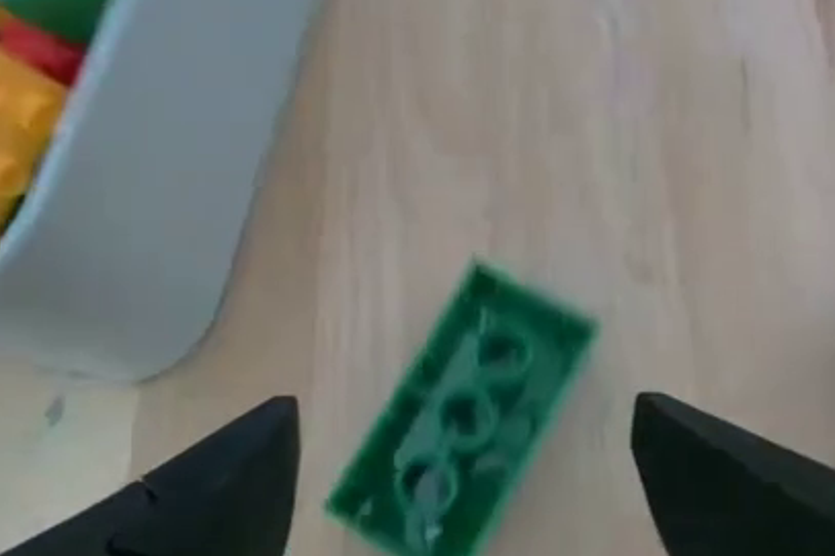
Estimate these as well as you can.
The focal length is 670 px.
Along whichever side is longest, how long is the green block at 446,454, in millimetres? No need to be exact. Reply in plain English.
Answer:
The physical length of the green block at 446,454 comes to roughly 65 mm.
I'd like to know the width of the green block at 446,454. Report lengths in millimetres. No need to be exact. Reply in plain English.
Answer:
The green block at 446,454 is roughly 32 mm across.
